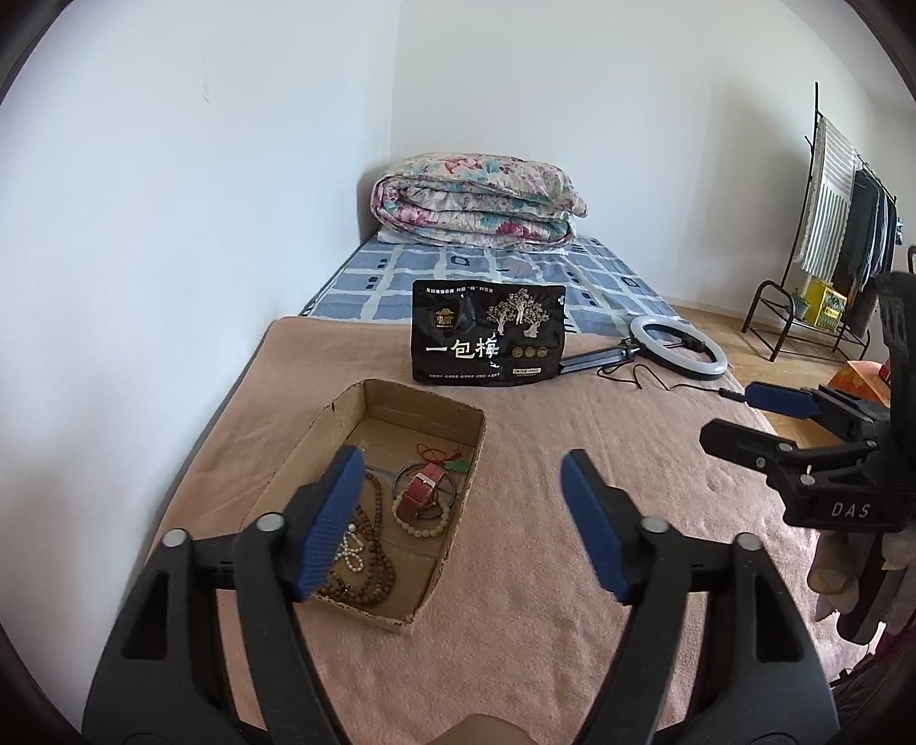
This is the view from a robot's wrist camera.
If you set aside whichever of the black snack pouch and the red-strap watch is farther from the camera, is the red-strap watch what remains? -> Yes
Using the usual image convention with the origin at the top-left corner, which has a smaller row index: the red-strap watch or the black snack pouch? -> The black snack pouch
